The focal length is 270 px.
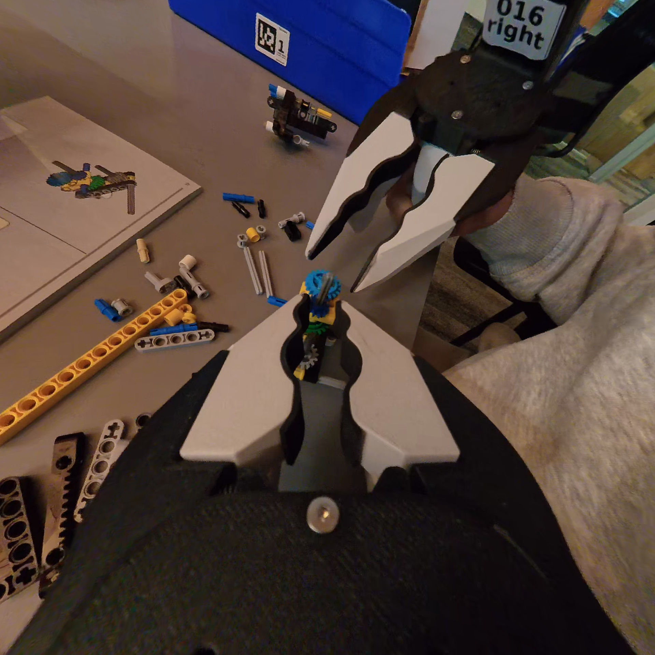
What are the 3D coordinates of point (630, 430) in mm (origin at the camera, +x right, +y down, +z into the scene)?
(138, 47, 125)

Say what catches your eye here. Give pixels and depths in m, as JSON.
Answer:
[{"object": "booklet", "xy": [81, 198], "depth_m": 0.175}, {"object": "bin", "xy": [319, 46], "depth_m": 0.293}, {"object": "desk", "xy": [142, 106], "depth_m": 0.235}]

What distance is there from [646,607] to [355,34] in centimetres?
43.7

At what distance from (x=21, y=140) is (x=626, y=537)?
387mm

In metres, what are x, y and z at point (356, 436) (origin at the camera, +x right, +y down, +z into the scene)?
(0.008, 0.029, 0.072)

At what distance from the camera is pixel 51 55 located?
228 mm

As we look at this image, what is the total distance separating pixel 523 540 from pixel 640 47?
1.877 metres

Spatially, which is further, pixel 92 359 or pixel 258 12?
pixel 258 12

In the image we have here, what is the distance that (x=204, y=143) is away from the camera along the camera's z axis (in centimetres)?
24.0

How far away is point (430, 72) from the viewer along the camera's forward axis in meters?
0.165

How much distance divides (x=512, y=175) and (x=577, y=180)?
17.2cm

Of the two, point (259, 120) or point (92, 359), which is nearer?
point (92, 359)

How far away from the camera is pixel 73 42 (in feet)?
0.800

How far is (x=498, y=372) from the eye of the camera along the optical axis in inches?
7.78

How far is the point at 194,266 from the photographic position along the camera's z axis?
0.183 meters

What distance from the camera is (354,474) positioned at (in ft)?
0.509

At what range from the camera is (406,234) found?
5.77 inches

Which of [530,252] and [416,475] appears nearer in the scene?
[416,475]
